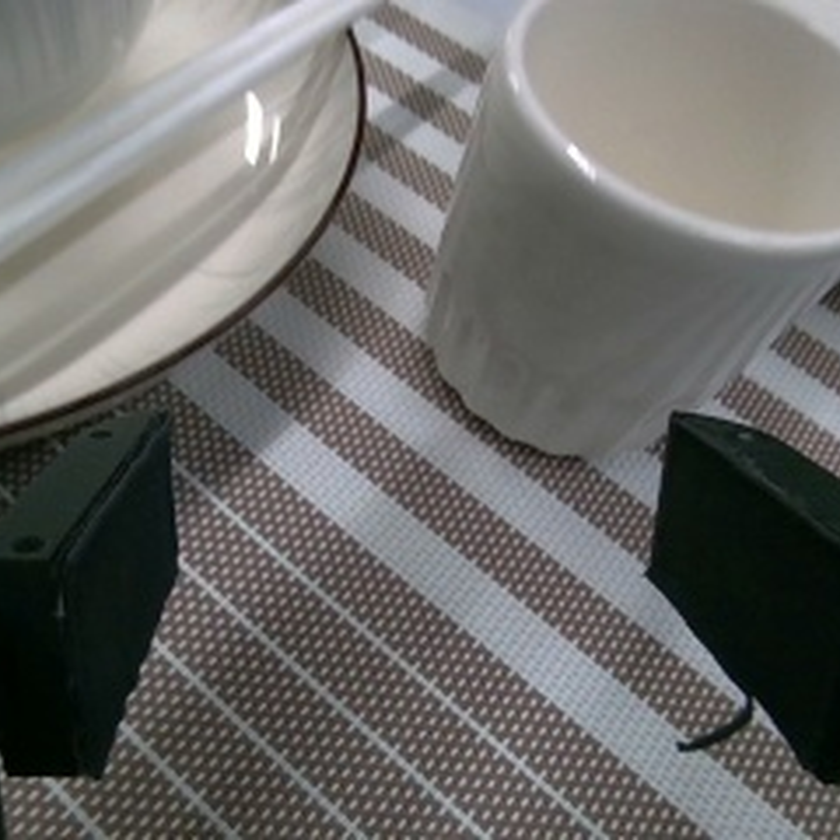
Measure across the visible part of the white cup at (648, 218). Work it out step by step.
Real size ≈ 6.1 cm
Opposite edges: (498, 55), (764, 343)
Apparent size = sqrt((764 - 498)^2 + (343 - 55)^2) = 392 px
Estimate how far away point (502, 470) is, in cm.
15.6
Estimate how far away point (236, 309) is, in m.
0.129
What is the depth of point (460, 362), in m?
0.152
